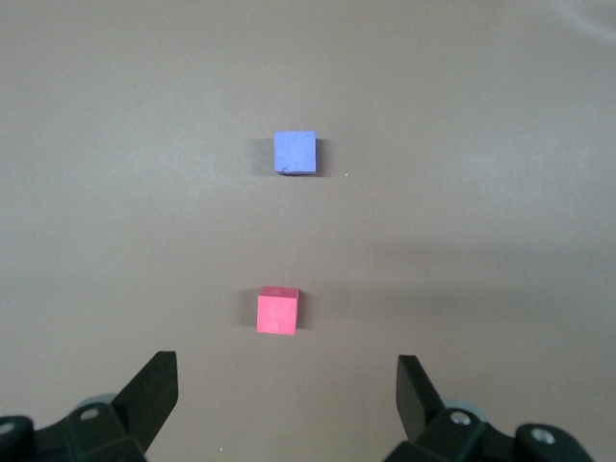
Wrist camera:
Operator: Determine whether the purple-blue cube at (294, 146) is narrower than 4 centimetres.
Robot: No
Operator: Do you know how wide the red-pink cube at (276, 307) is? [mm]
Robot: About 60 millimetres
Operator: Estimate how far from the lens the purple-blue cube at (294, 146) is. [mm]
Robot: About 551 millimetres
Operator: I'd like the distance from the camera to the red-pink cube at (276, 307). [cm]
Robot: About 57.7 centimetres
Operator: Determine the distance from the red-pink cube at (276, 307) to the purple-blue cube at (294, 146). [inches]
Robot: About 9.7 inches
